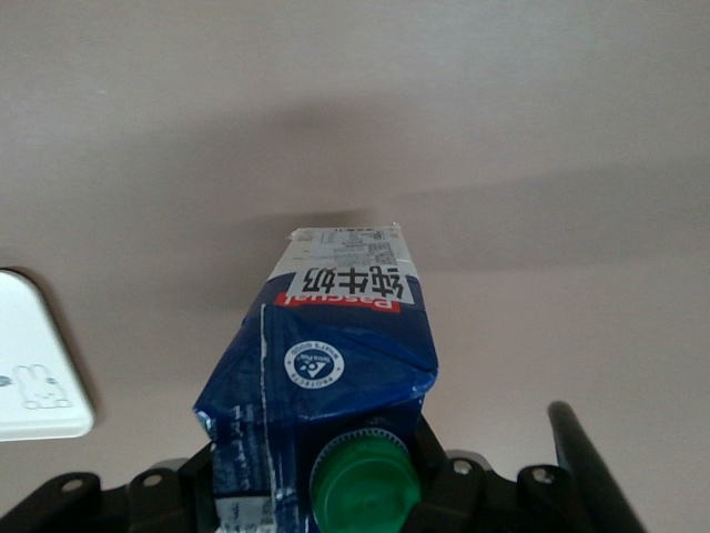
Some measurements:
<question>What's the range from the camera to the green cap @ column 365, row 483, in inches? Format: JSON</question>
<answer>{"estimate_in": 4.1}</answer>
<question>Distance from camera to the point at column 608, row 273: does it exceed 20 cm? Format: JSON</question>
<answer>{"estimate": true}</answer>
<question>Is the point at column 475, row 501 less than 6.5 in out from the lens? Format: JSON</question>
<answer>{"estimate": true}</answer>
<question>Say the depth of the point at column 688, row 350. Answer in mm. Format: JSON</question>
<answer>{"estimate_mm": 424}</answer>
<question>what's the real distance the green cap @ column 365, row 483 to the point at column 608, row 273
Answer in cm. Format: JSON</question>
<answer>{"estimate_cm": 37.7}</answer>
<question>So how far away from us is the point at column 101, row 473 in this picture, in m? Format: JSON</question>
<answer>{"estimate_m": 0.559}</answer>
